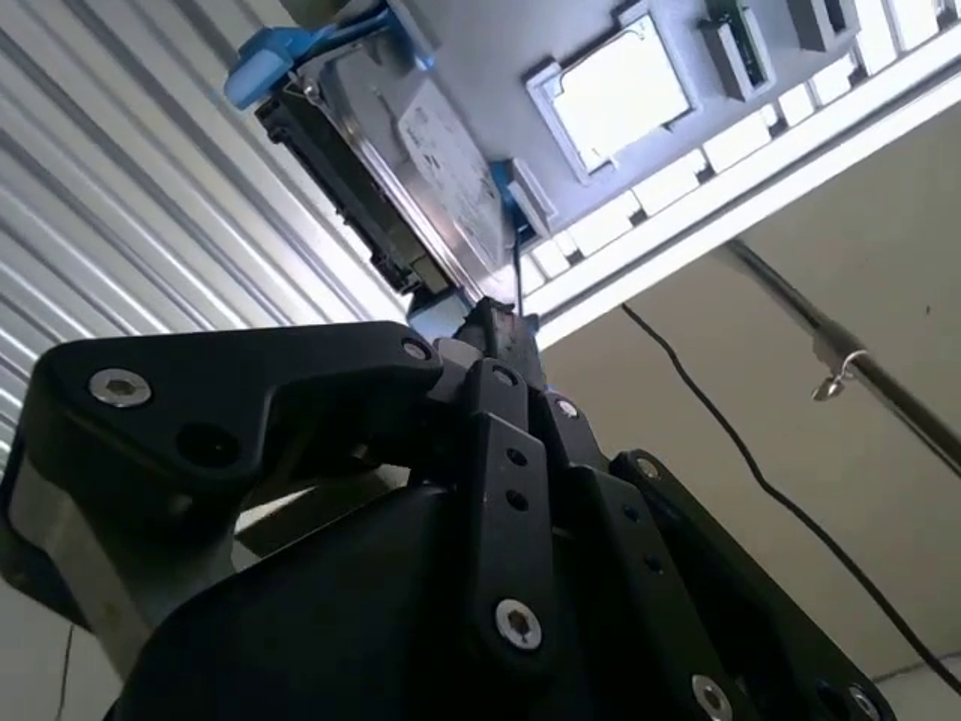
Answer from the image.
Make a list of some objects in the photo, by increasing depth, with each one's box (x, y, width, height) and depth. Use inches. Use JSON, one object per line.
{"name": "grey plastic tray", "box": [302, 0, 555, 278], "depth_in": 10.6}
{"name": "metal pole", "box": [728, 239, 233, 237], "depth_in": 18.8}

